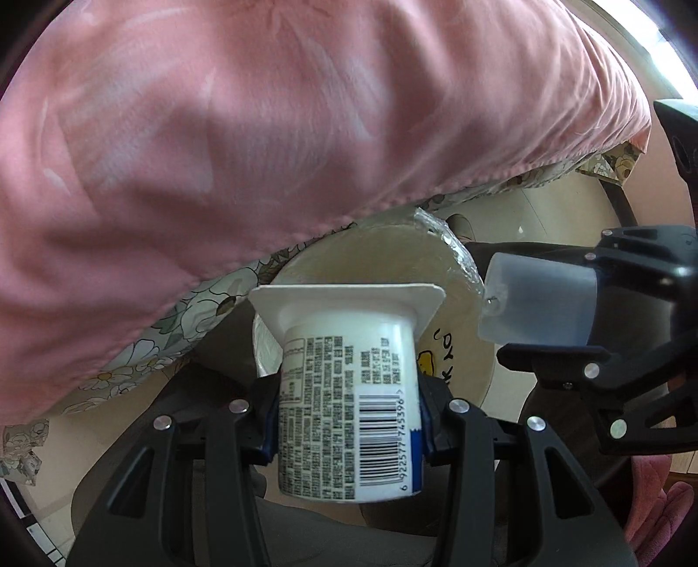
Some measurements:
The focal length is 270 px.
Question: The large cream paper bucket at (463, 305) vs the pink bedspread at (262, 131), which is nearer the lens? Reply in plain English.
Answer: Of the large cream paper bucket at (463, 305) and the pink bedspread at (262, 131), the lower depth value goes to the pink bedspread.

Question: The white yogurt cup at (349, 393) vs the surface at (155, 409), which is nearer the lens? Reply in plain English.
Answer: Of the white yogurt cup at (349, 393) and the surface at (155, 409), the lower depth value goes to the white yogurt cup at (349, 393).

Question: The surface at (211, 432) vs the surface at (475, 502), which is nearer the lens? Reply in plain English.
Answer: Of the surface at (211, 432) and the surface at (475, 502), the lower depth value goes to the surface at (475, 502).

Question: Guess how far the surface at (319, 68) is from the lens. Reply in plain English.
Answer: From the viewpoint of this photo, the surface at (319, 68) is 5.6 cm away.

Question: Between the surface at (155, 409) and the pink bedspread at (262, 131), what's the distance? Reply in plain English.
Answer: In the real scene, the surface at (155, 409) and the pink bedspread at (262, 131) are separated by 29.0 cm, point to point.

Question: Distance of the surface at (395, 442) from the lens? Reply in plain English.
Answer: The camera sees the surface at (395, 442) at a depth of 6.0 cm.

Question: what depth is the surface at (381, 304) at
Reply in plain English.
Answer: In this image, the depth of the surface at (381, 304) is roughly 7.9 cm.

